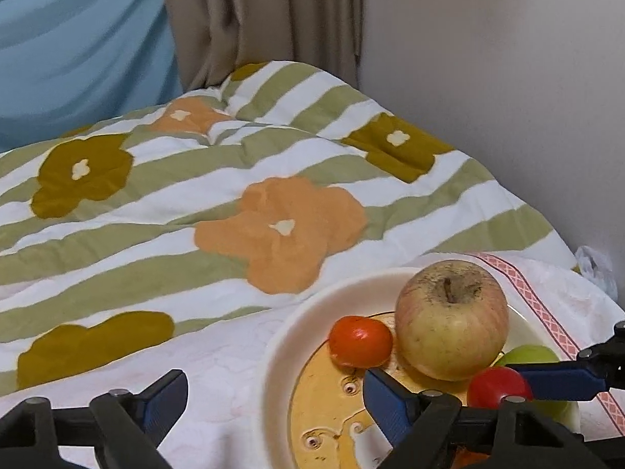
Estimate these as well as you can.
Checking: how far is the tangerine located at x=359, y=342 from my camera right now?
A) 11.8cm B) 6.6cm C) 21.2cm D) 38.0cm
C

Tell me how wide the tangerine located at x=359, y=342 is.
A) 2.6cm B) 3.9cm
B

